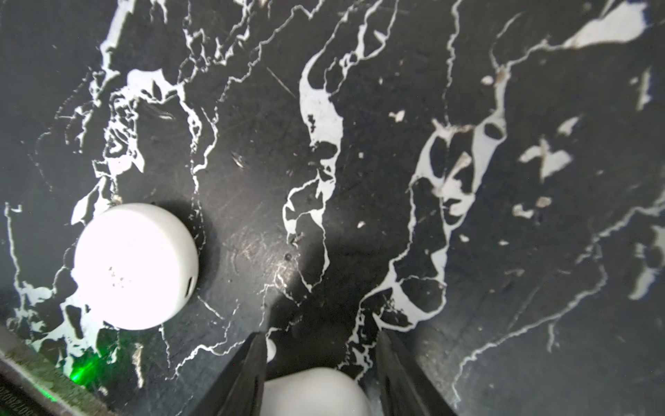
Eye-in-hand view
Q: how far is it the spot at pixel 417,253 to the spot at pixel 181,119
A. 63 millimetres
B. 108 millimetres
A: B
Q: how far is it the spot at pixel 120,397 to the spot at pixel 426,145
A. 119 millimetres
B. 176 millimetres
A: B
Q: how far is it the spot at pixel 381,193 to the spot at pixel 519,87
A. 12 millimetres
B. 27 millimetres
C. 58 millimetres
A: C
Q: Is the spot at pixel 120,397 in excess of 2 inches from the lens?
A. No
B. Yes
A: B
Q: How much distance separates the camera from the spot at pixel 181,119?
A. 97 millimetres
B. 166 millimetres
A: A
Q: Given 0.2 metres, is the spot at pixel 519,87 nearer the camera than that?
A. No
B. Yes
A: B
